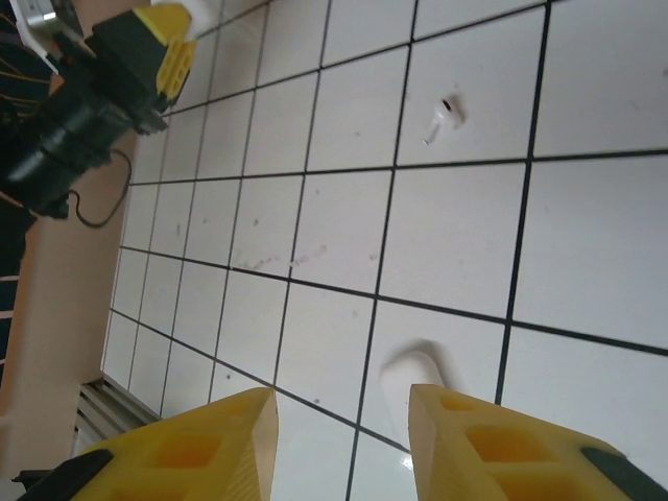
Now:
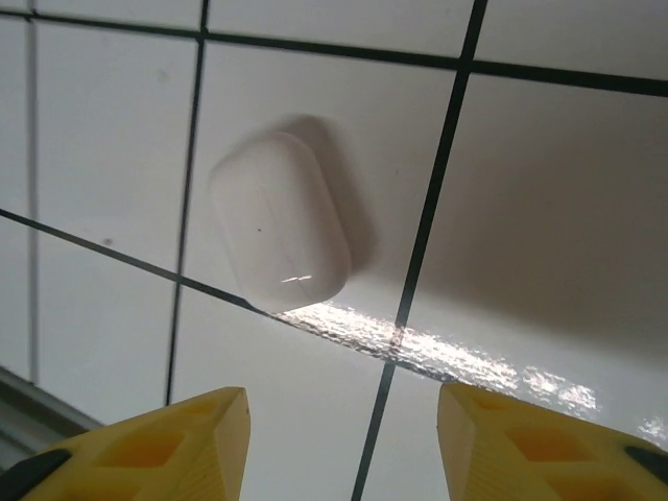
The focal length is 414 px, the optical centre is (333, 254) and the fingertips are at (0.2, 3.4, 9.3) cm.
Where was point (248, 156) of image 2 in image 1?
[400, 362]
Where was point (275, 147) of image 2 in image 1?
[412, 357]
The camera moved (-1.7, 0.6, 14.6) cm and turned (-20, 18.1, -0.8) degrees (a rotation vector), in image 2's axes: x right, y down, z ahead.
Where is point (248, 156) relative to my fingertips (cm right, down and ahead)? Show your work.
Match in image 1: (400, 362)
Lens distortion: small
Without the rotation = (400, 362) rotated by (20, -18.1, 0.8) degrees = (266, 214)
Shift in y = 214 − 156 = 58 px
Pixels from centre = 214 − 254 = -40 px
Depth = (focal length × move down − pixels from centre × move ahead) ÷ shift = (414 × 0.6 − (-40) × 14.6) ÷ 58 = (248.4 − (-584)) ÷ 58 = 832.4 ÷ 58 = 14.4 cm
Right of the camera = (x − centre x) × depth ÷ focal length = (248 − 333) × 14.4 ÷ 414 = -3.0 cm
Down from the camera = (y − centre y) × depth ÷ focal length = (156 − 254) × 14.4 ÷ 414 = -3.4 cm
Offset = (right, down, depth) − fingertips = (-3.0, -3.4, 14.4) − (0.2, 3.4, 9.3) = (-3.2, -6.8, 5.1) cm
Between the fingers? no
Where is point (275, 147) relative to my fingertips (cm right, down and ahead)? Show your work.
Match in image 1: (412, 357)
Lens distortion: small
Without the rotation = (412, 357) rotated by (20, -18.1, 0.8) degrees = (278, 209)
Shift in y = 209 − 147 = 62 px
Pixels from centre = 209 − 254 = -45 px
Depth = (focal length × move down − pixels from centre × move ahead) ÷ shift = (414 × 0.6 − (-45) × 14.6) ÷ 62 = (248.4 − (-657)) ÷ 62 = 905.4 ÷ 62 = 14.6 cm
Right of the camera = (x − centre x) × depth ÷ focal length = (275 − 333) × 14.6 ÷ 414 = -2.0 cm
Down from the camera = (y − centre y) × depth ÷ focal length = (147 − 254) × 14.6 ÷ 414 = -3.8 cm
Offset = (right, down, depth) − fingertips = (-2.0, -3.8, 14.6) − (0.2, 3.4, 9.3) = (-2.2, -7.2, 5.3) cm
Between the fingers? no
